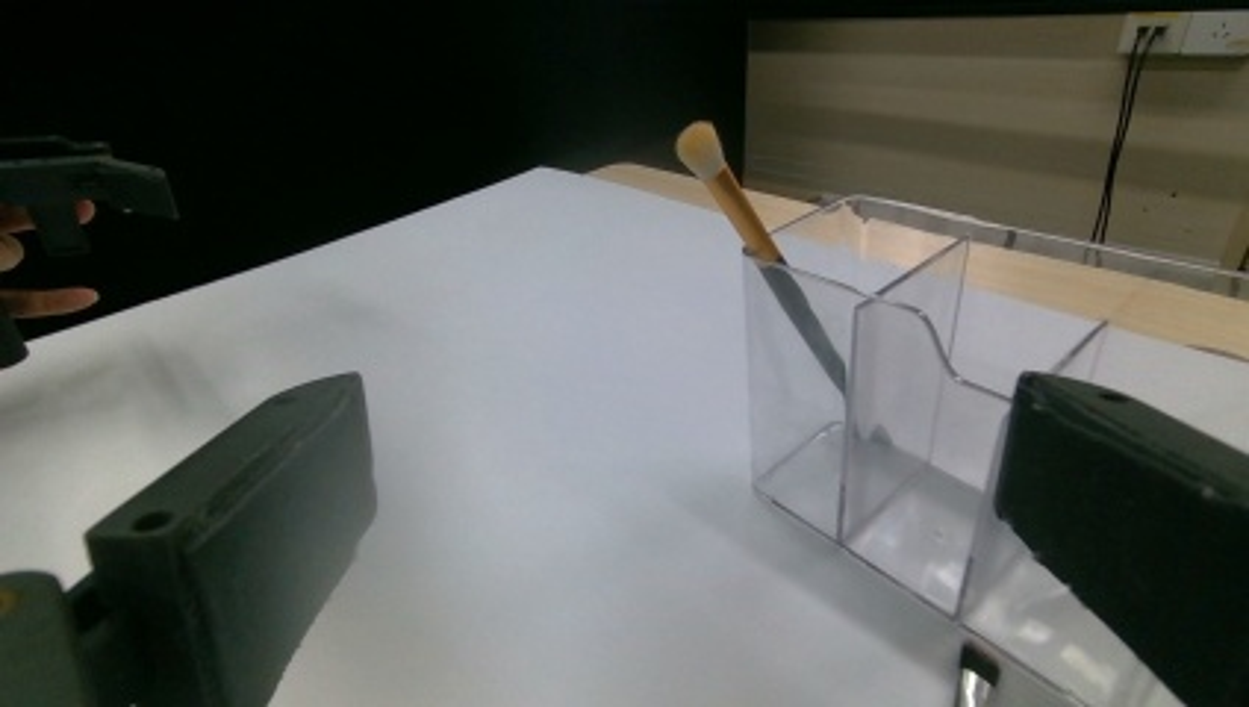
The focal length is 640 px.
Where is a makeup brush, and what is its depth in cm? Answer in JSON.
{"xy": [699, 151], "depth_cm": 16.9}
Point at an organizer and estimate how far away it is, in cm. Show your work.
Pixel: (908, 275)
Edge pixels: (940, 612), (1021, 232)
Span in pixels = √((1021 - 940)² + (612 - 232)²) = 389 px
Real span ≈ 11.4 cm
Depth = focal length × real span / span in pixels = 640 × 11.4 / 389 = 18.8 cm
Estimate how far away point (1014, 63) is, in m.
1.234
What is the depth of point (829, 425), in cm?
19.7
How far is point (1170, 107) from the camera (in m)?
1.097
